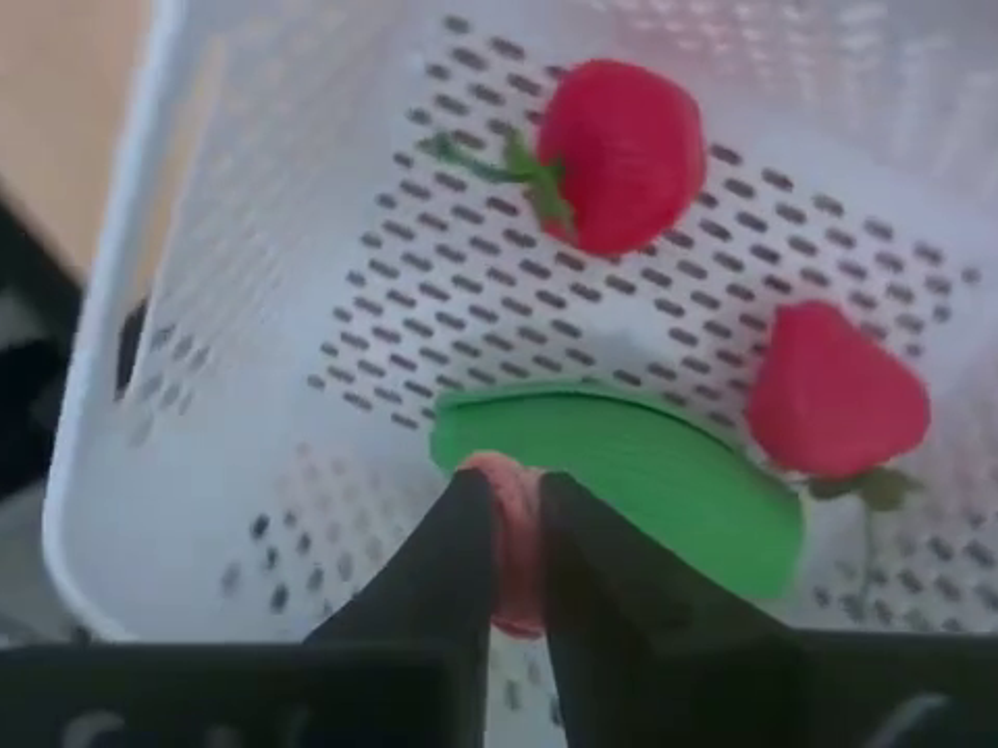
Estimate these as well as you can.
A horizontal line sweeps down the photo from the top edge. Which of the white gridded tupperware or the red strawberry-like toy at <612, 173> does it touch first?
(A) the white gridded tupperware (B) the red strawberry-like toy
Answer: (B) the red strawberry-like toy
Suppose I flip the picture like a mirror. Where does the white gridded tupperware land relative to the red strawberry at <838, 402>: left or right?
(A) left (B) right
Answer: (B) right
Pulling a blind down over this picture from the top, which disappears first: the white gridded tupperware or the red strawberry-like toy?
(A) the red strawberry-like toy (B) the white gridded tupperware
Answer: (A) the red strawberry-like toy
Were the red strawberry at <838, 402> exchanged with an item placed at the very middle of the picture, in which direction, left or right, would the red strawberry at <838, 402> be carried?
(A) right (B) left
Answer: (B) left
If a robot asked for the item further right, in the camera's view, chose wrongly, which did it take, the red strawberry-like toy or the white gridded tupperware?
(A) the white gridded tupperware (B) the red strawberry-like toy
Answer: (A) the white gridded tupperware
